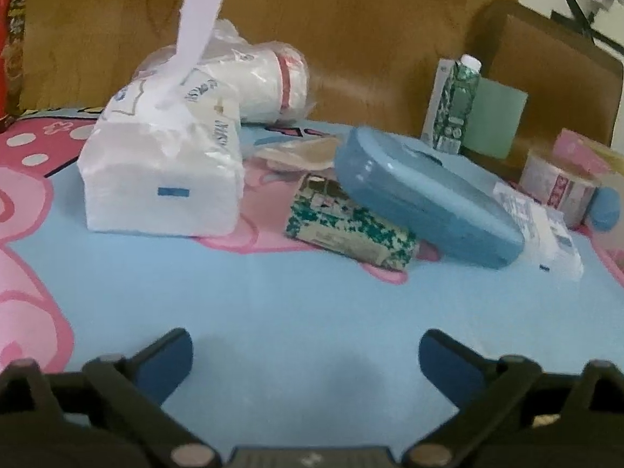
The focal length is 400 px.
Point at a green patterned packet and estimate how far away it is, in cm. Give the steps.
Position in the image: (326, 219)
Edges: (292, 202), (417, 244)
Apparent span = sqrt((417 - 292)^2 + (244 - 202)^2) = 132 px
Real span ≈ 7.5 cm
Distance from the camera = focal length * real span / apparent span = 400 * 7.5 / 132 = 22.7 cm
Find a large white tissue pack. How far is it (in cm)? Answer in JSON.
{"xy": [158, 163], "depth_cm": 19.0}
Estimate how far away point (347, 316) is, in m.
0.192
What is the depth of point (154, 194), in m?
0.198
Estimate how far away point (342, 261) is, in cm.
22.8
